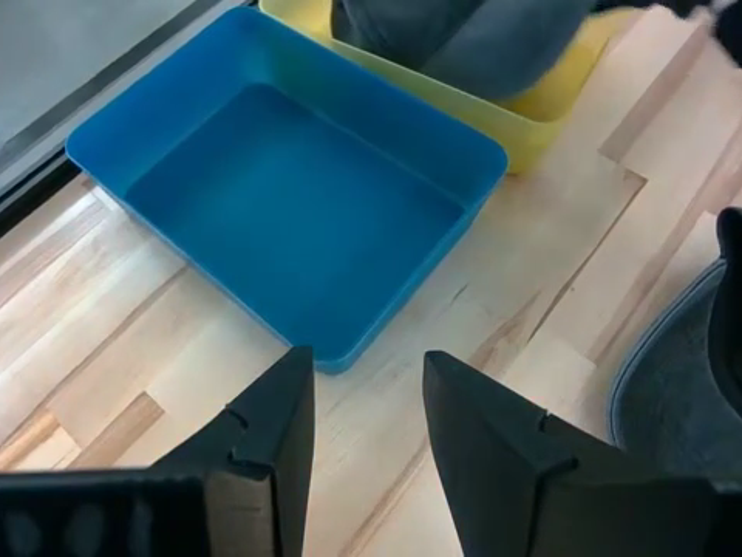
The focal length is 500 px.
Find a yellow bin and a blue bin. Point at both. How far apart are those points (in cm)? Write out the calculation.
Yellow bin: at (518, 130), depth: about 34.8 cm
Blue bin: at (296, 203), depth: about 40.2 cm
Difference in the image plane: about 16.5 cm
Depth difference = 40.2 - 34.8 = 5.4 cm
Distance = sqrt(difference in the image plane^2 + depth difference^2) = sqrt(16.5^2 + 5.4^2) = 17.4 cm
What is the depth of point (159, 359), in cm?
35.4
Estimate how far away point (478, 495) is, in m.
0.078
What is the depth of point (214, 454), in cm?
6.2
